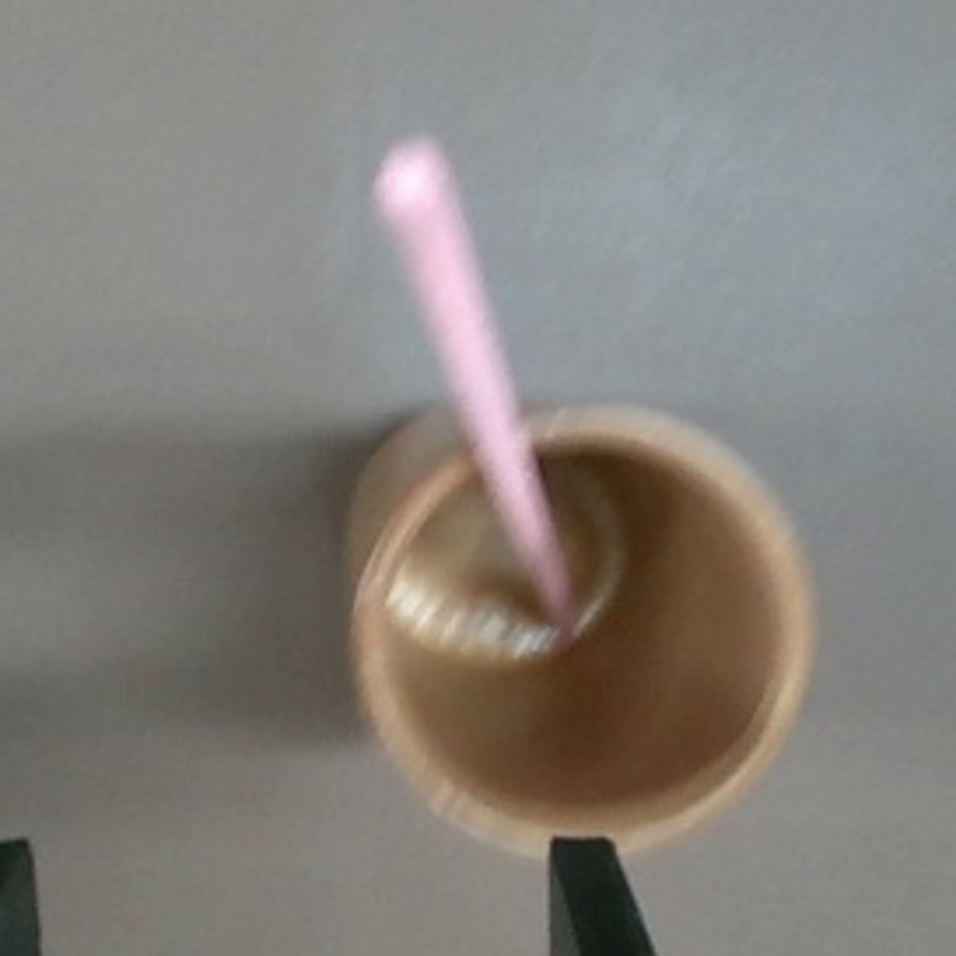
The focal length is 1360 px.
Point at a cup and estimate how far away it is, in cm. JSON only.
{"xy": [625, 730], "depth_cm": 28.6}
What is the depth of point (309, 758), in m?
0.363
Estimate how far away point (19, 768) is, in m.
0.361
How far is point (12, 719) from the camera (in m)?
0.360
